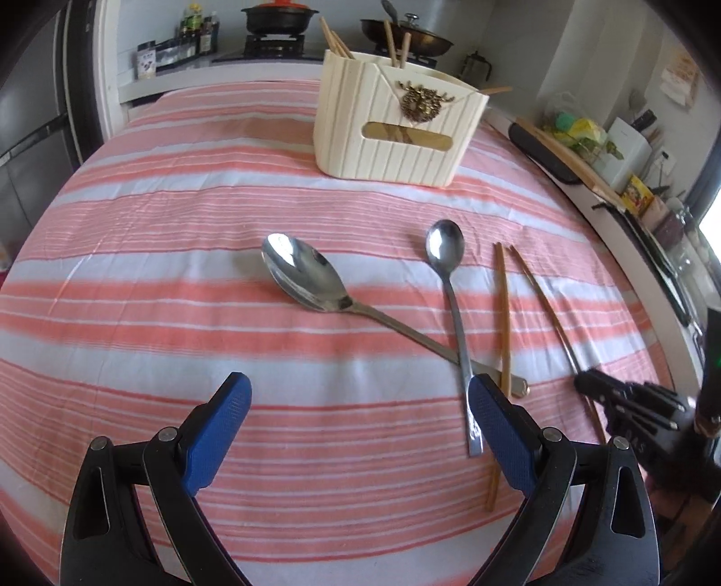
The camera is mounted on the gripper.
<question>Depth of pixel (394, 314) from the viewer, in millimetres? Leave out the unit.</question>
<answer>181</answer>
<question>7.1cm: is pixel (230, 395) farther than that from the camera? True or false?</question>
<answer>true</answer>
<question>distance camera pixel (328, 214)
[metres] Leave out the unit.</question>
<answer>0.224</answer>
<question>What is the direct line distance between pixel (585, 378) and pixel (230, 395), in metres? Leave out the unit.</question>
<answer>0.250</answer>
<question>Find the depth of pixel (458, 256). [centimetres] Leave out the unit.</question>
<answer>21.7</answer>
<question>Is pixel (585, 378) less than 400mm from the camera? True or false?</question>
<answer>true</answer>
